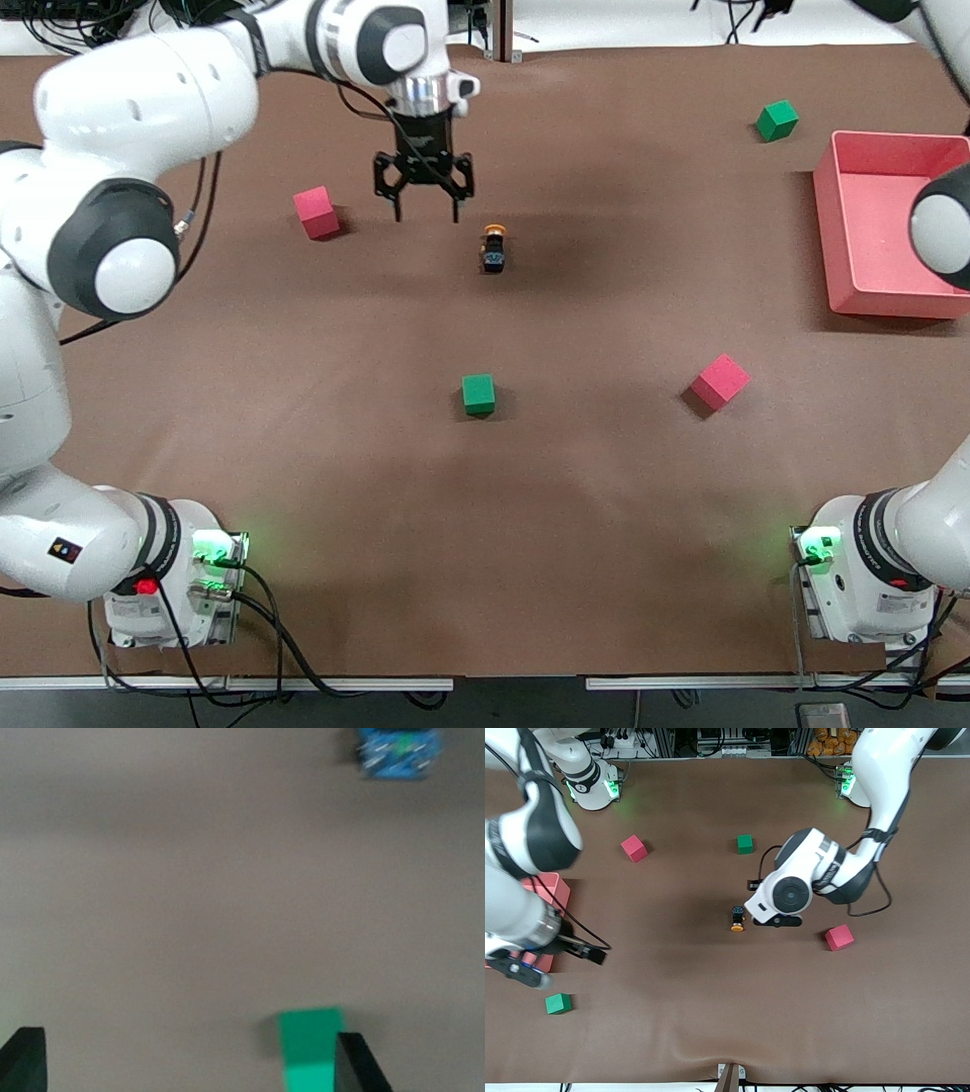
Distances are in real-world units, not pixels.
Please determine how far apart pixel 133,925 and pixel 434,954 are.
21.5 centimetres
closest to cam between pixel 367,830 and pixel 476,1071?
pixel 367,830
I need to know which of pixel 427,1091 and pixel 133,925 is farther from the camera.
pixel 427,1091
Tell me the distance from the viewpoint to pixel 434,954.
38.2 centimetres
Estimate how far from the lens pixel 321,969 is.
39.0 centimetres
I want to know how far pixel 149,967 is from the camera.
38.6 centimetres
